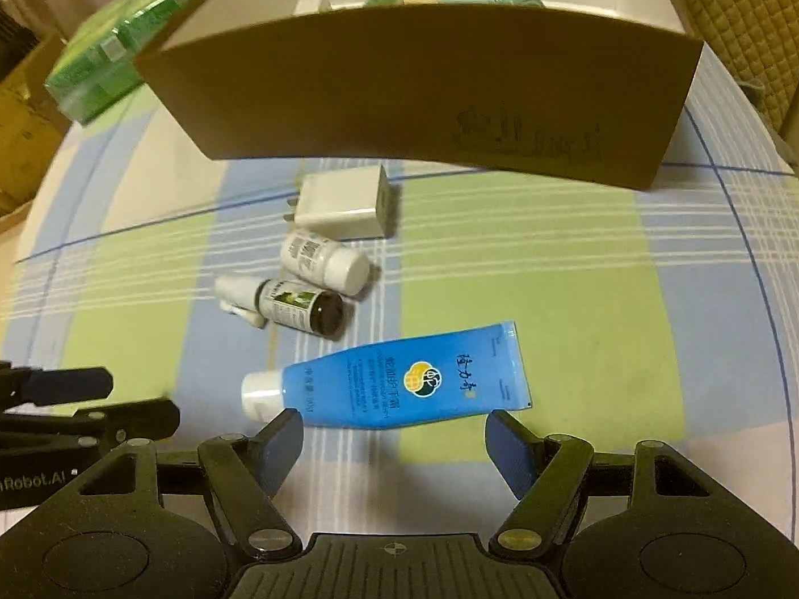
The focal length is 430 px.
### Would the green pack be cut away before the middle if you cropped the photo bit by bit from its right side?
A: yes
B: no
B

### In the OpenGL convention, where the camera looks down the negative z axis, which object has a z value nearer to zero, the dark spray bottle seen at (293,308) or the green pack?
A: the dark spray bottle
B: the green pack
A

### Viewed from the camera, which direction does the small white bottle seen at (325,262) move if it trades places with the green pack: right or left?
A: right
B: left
B

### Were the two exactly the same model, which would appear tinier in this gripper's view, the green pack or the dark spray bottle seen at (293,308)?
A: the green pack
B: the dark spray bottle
A

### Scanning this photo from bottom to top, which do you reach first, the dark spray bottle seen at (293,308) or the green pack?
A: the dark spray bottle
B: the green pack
A

